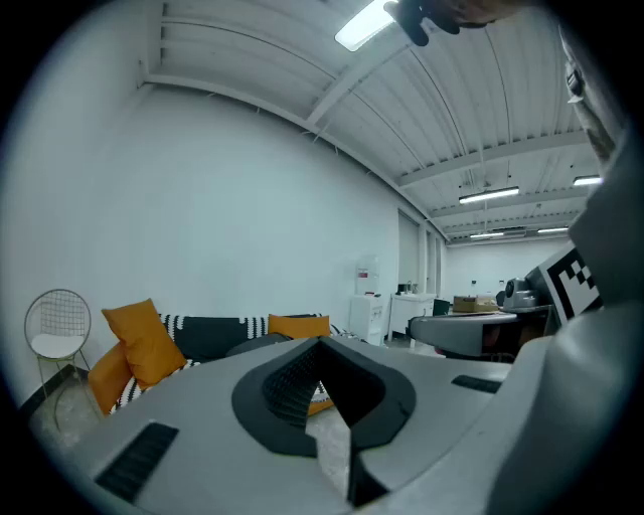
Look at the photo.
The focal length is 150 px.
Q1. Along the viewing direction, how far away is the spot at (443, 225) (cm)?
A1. approximately 438.9 centimeters

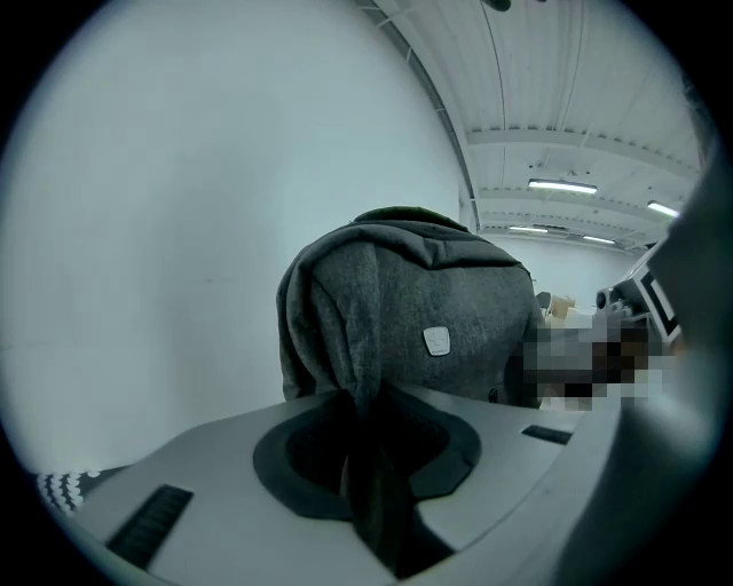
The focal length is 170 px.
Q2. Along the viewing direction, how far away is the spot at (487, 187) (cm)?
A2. approximately 282.7 centimeters

